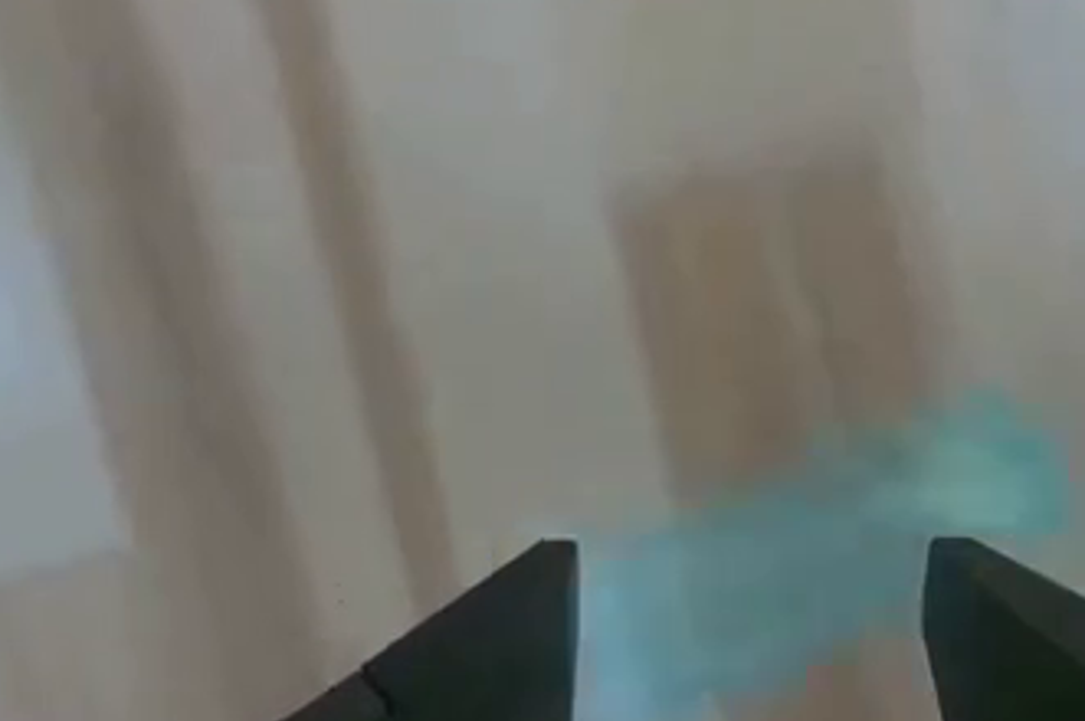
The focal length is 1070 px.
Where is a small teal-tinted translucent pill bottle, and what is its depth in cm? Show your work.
Location: (808, 562)
Edges: (774, 479), (839, 643)
Size in pixels = √((839 − 774)² + (643 − 479)²) = 176 px
Real size ≈ 2.7 cm
Depth = focal length × real size / size in pixels = 1070 × 2.7 / 176 = 16.4 cm
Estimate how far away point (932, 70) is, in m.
0.141
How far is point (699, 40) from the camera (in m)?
0.145
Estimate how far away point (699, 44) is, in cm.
14.5
